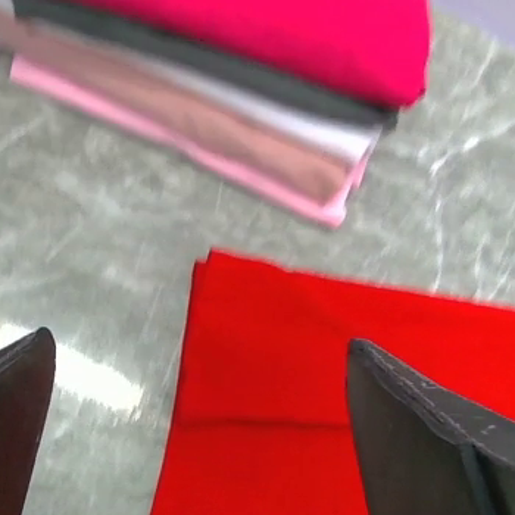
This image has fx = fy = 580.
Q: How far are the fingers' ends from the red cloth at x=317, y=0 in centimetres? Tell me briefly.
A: Measured from the fingertips, the red cloth at x=317, y=0 is 24.5 cm away.
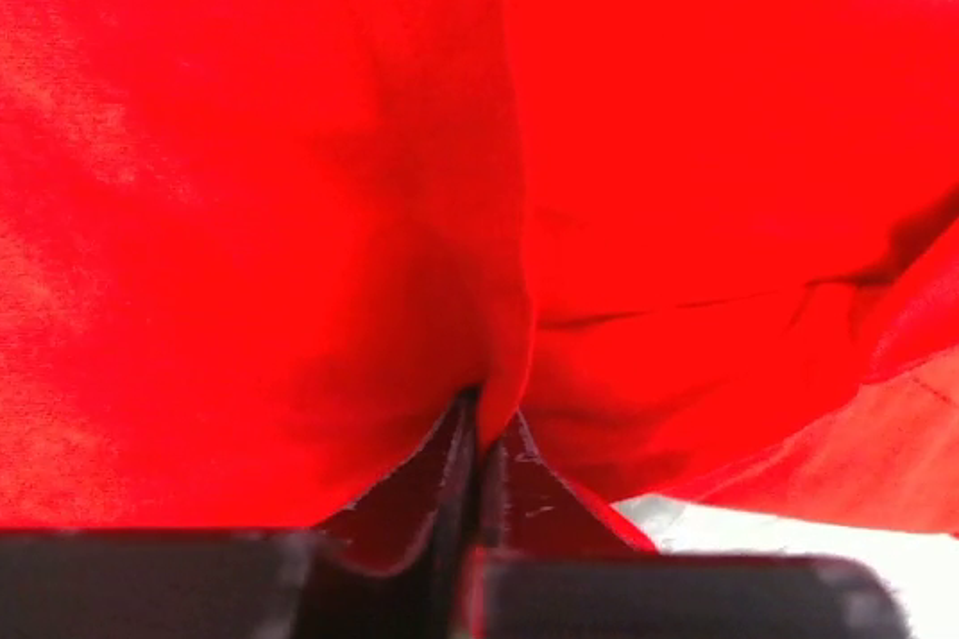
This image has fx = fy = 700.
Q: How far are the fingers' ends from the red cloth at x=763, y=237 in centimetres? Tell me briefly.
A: Measured from the fingertips, the red cloth at x=763, y=237 is 7.1 cm away.
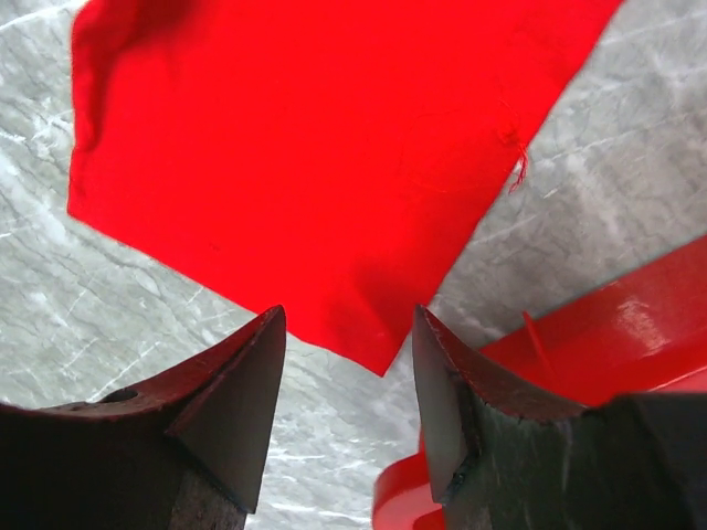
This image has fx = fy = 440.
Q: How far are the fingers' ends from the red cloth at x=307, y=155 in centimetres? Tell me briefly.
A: Measured from the fingertips, the red cloth at x=307, y=155 is 6.6 cm away.
